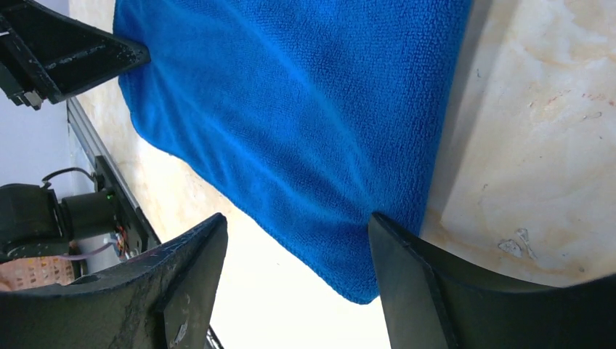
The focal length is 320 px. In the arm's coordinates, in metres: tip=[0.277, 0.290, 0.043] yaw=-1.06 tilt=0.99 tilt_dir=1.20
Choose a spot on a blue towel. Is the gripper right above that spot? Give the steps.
Blue towel: pixel (289, 91)
Going straight down, the gripper lands at: (330, 210)
Gap right in the picture ≈ -0.030 m
Gap up in the picture ≈ 0.063 m
Picture right, in the arm's axes = (cos(yaw), sin(yaw)) = (cos(-1.06), sin(-1.06)) = (0.489, -0.872)
Picture up, in the arm's axes = (-sin(yaw), cos(yaw)) = (0.872, 0.489)
Move = gap right × picture right + gap up × picture up = -0.030 × (0.489, -0.872) + 0.063 × (0.872, 0.489) = (0.040, 0.057) m
Target = tip + move = (0.277, 0.290) + (0.040, 0.057) = (0.317, 0.347) m
Length of the move = √(0.040² + 0.057²) = 0.070 m
Lined up (within 0.02 m)? 0.070 ≥ 0.02, so no
